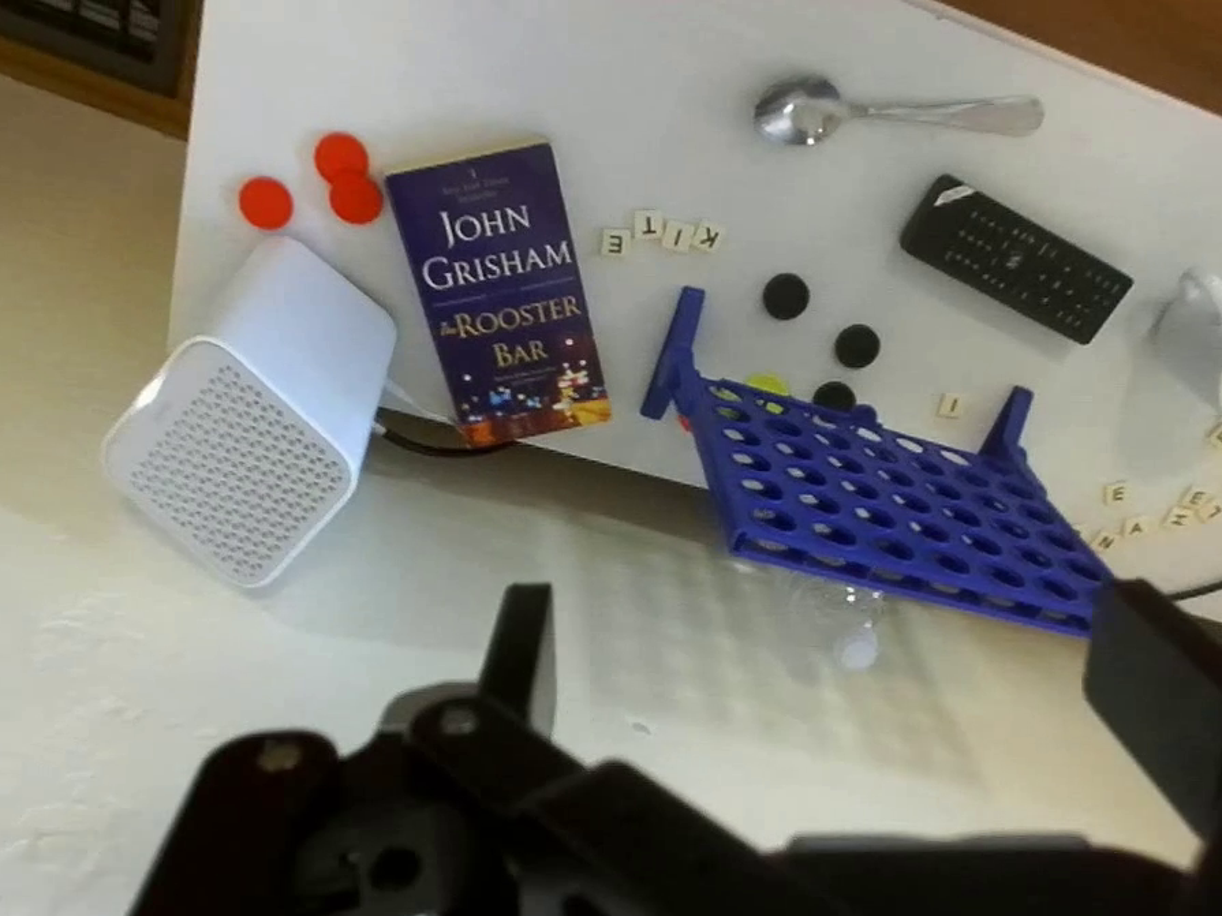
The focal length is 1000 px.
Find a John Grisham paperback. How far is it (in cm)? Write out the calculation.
Location: (501, 294)
Opposite edges: (467, 159), (529, 436)
Apparent size = √((529 − 467)² + (436 − 159)²) = 284 px
Actual size ≈ 18.9 cm
Distance from the camera = focal length × actual size / apparent size = 1000 × 18.9 / 284 = 66.5 cm
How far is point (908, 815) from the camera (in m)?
0.62
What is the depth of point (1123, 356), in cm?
74.5
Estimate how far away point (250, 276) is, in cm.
57.5
